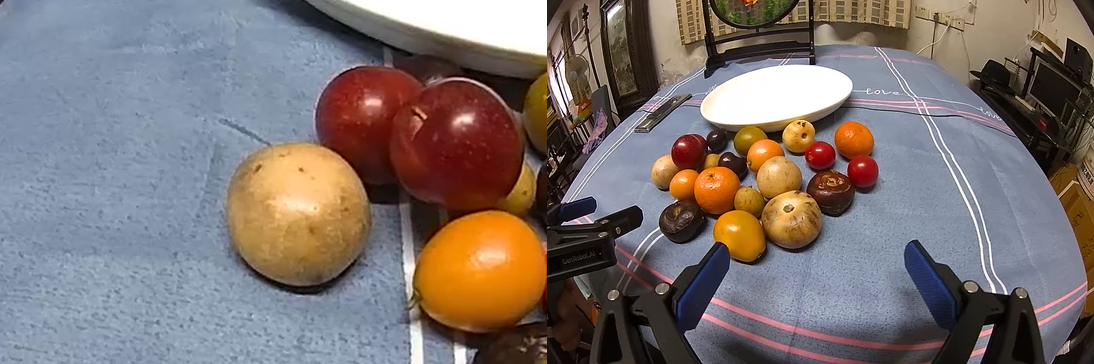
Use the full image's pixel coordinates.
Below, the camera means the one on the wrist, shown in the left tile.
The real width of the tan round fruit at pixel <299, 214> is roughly 0.04 metres.
